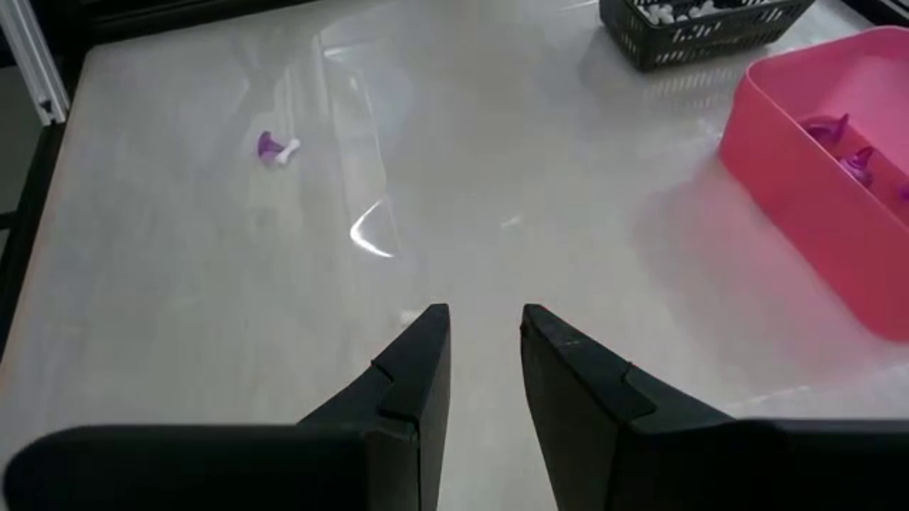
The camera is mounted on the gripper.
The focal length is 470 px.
If I rotate the picture 90 degrees clockwise, is the gripper below or above the tiny purple trinket at pixel <270, 148>?
below
If air were blown at the tiny purple trinket at pixel <270, 148> from the outside inward toward the photo's middle, which way would the tiny purple trinket at pixel <270, 148> be pushed, left or right?
right
